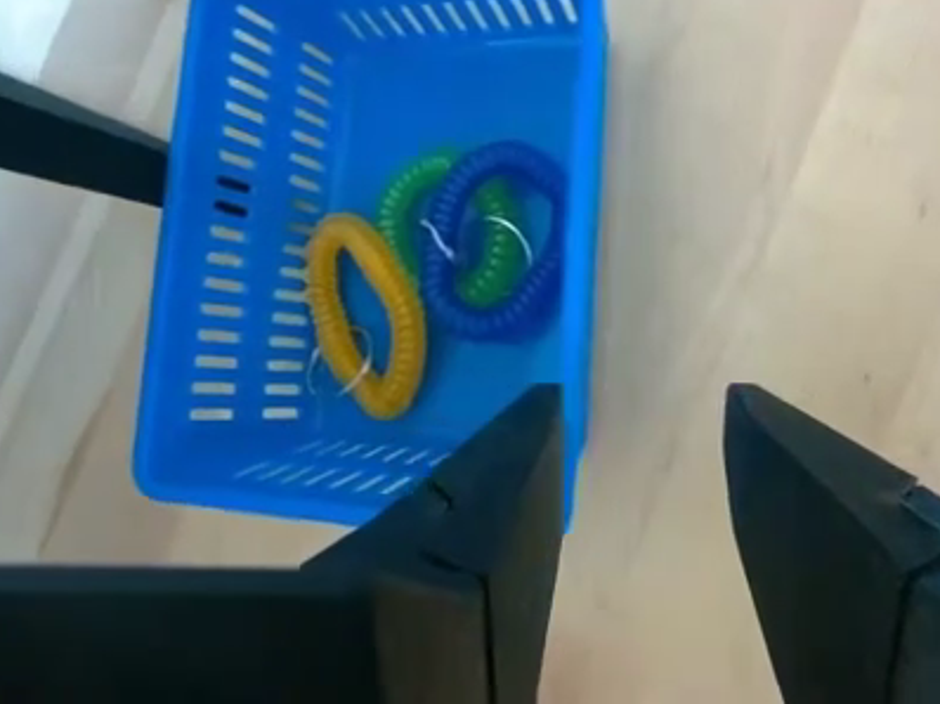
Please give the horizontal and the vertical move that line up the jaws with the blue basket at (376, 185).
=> 2.8 inches left, 0.1 inches up.
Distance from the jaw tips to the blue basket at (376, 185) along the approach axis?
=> ~5.6 inches.
